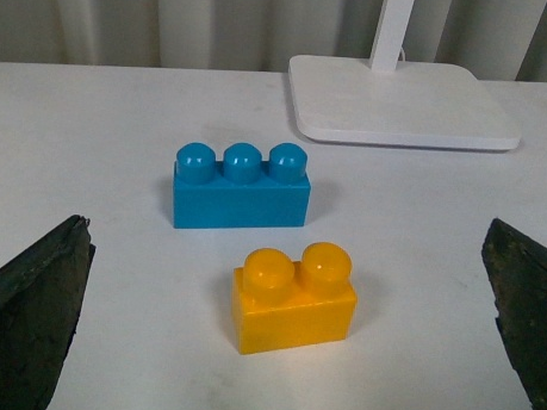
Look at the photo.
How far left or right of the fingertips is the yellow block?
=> 1.7 cm to the right
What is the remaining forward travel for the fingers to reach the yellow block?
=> 9.5 cm
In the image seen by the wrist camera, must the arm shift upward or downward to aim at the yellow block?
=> down
